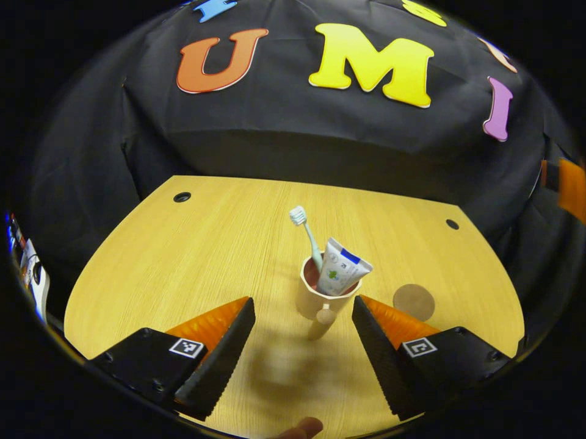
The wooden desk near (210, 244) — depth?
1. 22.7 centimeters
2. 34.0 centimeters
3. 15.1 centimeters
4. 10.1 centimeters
2.
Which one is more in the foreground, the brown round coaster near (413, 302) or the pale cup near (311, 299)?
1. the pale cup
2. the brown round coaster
1.
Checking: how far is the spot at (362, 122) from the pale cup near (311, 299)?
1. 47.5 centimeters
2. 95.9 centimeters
1.
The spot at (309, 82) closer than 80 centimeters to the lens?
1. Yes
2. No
1.
